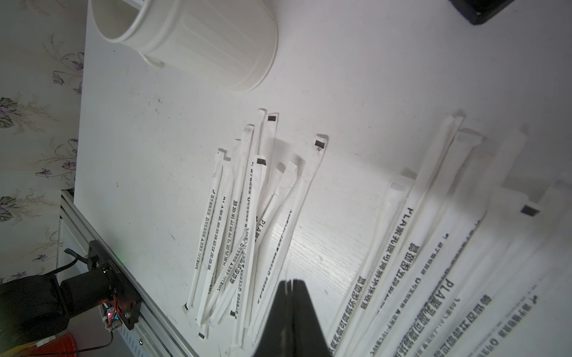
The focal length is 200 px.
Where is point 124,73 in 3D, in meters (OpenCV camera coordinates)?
(-0.288, -0.169, 0.351)

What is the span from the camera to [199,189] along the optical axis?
274mm

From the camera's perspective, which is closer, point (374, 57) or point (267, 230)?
point (374, 57)

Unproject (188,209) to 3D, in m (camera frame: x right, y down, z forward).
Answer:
(-0.144, 0.044, 0.288)

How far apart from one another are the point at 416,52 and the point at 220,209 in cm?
24.6

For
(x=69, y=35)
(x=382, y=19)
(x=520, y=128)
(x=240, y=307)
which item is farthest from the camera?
(x=69, y=35)

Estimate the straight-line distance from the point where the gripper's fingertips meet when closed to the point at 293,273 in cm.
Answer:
12.3

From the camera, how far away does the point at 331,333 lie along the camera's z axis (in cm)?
19.3

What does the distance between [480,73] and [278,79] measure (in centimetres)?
15.9

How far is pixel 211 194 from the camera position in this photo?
0.844 feet

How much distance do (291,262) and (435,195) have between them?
0.140m

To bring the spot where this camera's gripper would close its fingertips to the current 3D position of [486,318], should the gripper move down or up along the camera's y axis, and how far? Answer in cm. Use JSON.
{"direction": "down", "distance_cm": 4.0}

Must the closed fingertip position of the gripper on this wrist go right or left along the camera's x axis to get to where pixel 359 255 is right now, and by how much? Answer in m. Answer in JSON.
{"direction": "right", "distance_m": 0.063}

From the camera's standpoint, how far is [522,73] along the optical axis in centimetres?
12.5

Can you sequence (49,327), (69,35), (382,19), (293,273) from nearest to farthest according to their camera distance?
(382,19)
(293,273)
(49,327)
(69,35)

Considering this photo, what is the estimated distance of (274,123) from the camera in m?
0.209

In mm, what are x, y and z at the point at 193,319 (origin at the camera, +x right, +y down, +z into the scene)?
(-139, 195, 294)

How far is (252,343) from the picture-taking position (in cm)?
24.3

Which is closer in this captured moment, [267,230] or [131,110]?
[267,230]

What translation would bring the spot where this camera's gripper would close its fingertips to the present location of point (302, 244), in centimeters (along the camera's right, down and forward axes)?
(1.4, 1.3, 10.7)

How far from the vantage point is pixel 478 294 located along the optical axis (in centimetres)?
13.8

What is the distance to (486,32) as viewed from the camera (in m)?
0.132

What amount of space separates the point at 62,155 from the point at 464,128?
79.2 centimetres

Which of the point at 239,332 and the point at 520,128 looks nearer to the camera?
the point at 520,128

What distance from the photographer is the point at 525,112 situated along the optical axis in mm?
125

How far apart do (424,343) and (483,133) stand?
5.94 inches

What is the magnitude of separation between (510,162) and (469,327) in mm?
110
